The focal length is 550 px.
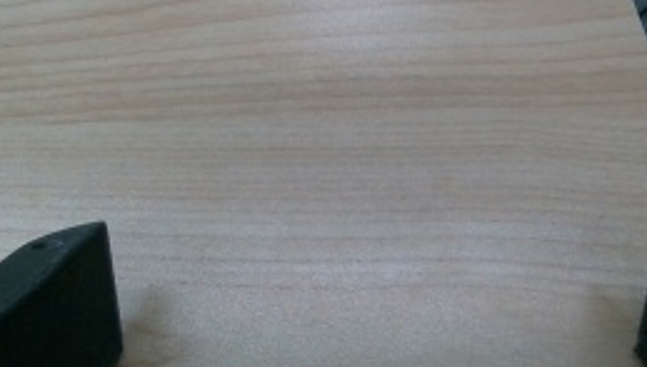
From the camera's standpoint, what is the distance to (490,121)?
0.118 meters

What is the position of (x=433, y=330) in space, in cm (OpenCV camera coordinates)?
(2.0, 2.7, 9.6)

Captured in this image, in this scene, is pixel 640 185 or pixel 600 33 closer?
pixel 640 185

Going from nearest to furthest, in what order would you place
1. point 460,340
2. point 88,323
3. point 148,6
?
point 88,323, point 460,340, point 148,6

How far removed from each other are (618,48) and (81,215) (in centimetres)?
12.5

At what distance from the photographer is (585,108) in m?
0.120

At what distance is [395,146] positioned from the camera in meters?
0.116

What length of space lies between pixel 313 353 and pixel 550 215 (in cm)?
5.4

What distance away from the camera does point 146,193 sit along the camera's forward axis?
0.111m

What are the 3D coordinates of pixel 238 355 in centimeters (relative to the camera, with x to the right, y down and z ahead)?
(-1.5, 3.0, 9.5)

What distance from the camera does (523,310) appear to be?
98mm

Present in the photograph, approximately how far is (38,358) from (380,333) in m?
0.055

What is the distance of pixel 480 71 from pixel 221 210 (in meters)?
0.067

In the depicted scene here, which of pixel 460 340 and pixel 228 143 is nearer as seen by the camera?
pixel 460 340

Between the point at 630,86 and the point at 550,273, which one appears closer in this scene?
the point at 550,273

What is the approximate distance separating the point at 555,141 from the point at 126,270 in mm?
92

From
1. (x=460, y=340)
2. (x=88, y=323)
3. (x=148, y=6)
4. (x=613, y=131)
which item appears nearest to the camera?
(x=88, y=323)

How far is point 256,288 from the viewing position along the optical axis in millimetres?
101

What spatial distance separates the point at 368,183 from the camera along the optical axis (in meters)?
0.111

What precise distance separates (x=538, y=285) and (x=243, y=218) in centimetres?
5.8

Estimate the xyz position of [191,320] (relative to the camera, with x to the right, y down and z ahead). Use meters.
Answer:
(-0.024, 0.025, 0.098)

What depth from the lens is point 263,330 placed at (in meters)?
0.097

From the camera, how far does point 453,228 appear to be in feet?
0.348
